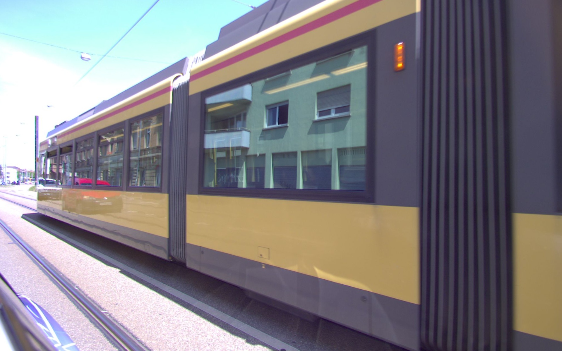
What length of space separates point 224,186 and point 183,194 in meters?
0.90

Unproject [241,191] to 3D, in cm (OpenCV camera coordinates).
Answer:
(-38, 17, 315)

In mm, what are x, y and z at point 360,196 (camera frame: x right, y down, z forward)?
(636, 164, 2220)

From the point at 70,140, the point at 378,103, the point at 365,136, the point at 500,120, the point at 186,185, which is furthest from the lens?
the point at 70,140

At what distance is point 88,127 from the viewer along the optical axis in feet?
22.8

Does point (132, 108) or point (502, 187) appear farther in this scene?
point (132, 108)

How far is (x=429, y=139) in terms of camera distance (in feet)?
13.8

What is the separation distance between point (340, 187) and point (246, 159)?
1.38 metres

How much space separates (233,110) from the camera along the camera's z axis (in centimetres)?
328

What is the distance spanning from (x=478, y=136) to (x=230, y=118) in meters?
2.37

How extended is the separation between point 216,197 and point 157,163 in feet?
19.9

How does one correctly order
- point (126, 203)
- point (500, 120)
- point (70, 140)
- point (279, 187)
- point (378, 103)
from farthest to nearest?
point (70, 140) → point (126, 203) → point (378, 103) → point (279, 187) → point (500, 120)

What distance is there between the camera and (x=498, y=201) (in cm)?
166

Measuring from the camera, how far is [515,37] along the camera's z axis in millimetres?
1680

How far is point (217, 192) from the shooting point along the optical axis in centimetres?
352

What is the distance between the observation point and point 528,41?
1.59 meters

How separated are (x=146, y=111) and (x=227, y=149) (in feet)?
7.60

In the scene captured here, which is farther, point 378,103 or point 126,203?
point 126,203

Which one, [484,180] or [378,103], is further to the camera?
[378,103]

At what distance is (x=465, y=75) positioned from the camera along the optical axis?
1785mm

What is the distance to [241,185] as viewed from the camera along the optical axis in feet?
10.3

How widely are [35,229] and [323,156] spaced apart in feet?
33.5

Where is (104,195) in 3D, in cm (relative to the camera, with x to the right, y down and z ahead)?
(-354, 43, 601)
